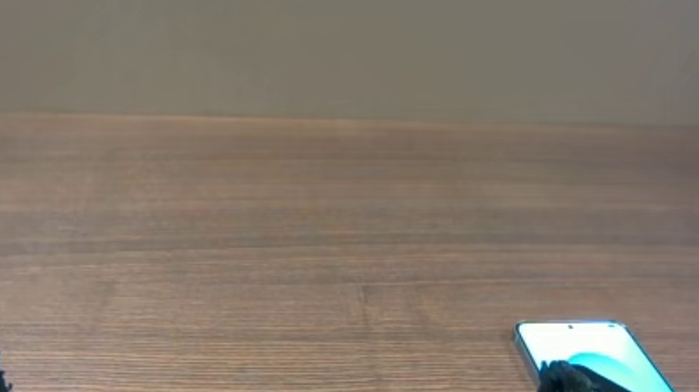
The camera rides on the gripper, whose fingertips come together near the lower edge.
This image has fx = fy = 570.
I need to move sideways to line up with the phone, and the move is 0.182 m to the right.
The remaining forward travel before the fingers are even with the phone is 0.191 m.
